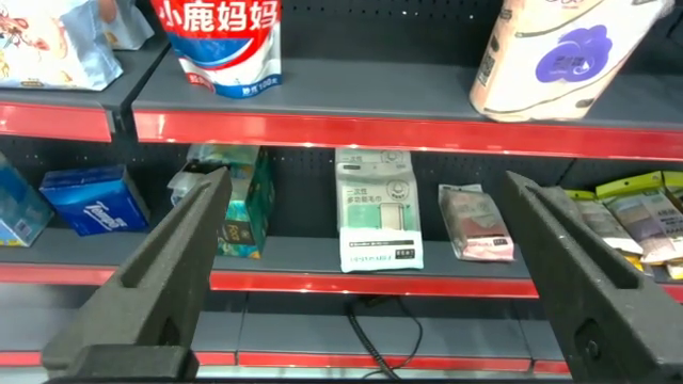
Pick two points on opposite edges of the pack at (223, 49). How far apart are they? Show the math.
True size: about 12.5 cm
Endpoints: (174, 49), (280, 49)
Size in the image = 280 - 174 = 106 px
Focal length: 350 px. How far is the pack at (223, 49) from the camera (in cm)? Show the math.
Distance from the camera = focal length * true size / size in the image = 350 * 12.5 / 106 = 41.3 cm
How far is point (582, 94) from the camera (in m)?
0.416
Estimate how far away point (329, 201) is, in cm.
82.4
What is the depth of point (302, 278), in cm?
69.5
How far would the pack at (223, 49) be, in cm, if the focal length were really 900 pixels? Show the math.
Distance from the camera = focal length * true size / size in the image = 900 * 12.5 / 106 = 106.1 cm
